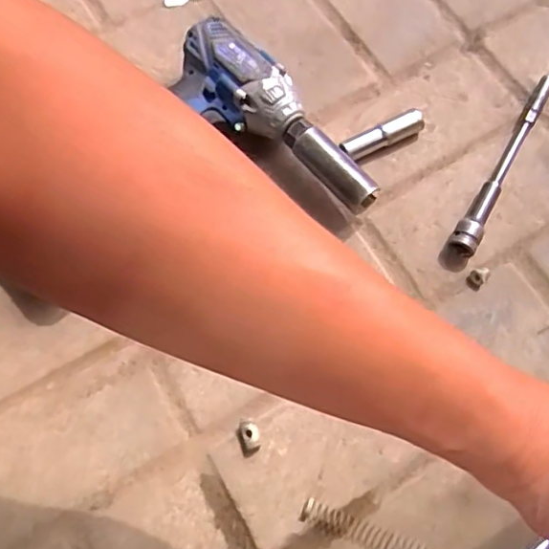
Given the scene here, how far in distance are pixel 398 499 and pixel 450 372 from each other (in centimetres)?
25.8

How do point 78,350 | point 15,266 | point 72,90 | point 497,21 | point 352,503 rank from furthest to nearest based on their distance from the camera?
point 497,21 → point 78,350 → point 352,503 → point 15,266 → point 72,90

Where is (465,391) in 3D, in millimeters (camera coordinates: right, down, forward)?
(70, 43, 219)

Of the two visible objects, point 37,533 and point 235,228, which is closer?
point 235,228

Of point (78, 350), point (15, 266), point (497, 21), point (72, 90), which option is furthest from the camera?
point (497, 21)

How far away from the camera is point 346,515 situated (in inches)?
17.13

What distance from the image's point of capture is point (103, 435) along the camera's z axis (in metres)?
0.468

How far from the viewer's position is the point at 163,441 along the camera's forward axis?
0.465 meters

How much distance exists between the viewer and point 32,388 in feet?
1.594

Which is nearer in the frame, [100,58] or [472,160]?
[100,58]

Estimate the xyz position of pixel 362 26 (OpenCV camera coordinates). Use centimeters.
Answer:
(8.8, -24.9, 58.3)

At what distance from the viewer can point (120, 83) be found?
19.4cm

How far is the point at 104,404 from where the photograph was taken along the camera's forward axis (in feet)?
1.563

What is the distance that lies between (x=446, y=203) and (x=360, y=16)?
22.0cm

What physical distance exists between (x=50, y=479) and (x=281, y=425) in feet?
0.566

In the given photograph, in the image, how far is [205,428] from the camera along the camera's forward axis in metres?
0.467

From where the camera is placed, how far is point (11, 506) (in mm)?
459

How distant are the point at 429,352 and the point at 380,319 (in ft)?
0.077

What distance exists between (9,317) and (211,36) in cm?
28.8

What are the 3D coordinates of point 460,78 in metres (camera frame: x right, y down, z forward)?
(0.177, -0.187, 0.552)

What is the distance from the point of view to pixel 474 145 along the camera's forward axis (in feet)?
1.731

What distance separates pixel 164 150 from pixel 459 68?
44.6 centimetres

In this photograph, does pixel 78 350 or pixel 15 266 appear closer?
pixel 15 266
